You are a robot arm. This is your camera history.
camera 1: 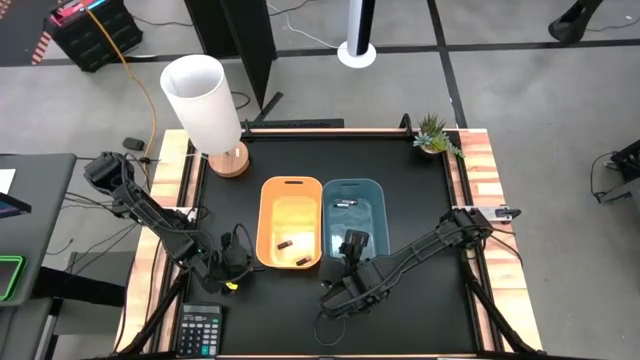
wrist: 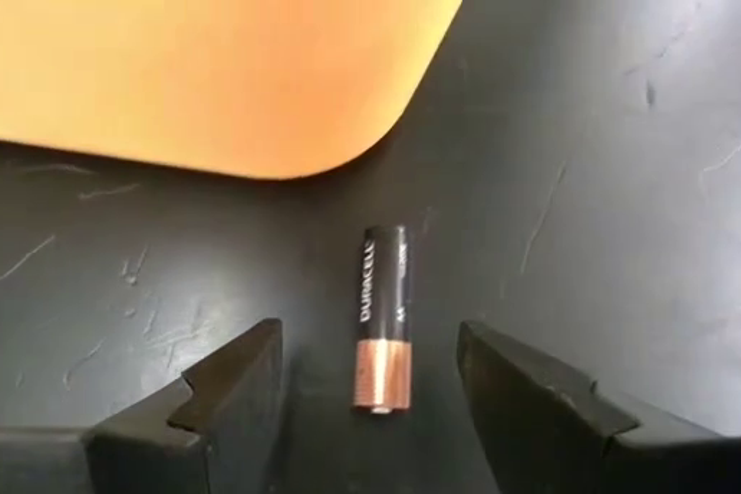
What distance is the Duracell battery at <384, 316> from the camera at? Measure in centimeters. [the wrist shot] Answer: 13.2 cm
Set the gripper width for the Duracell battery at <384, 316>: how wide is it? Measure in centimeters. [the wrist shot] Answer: 1.4 cm
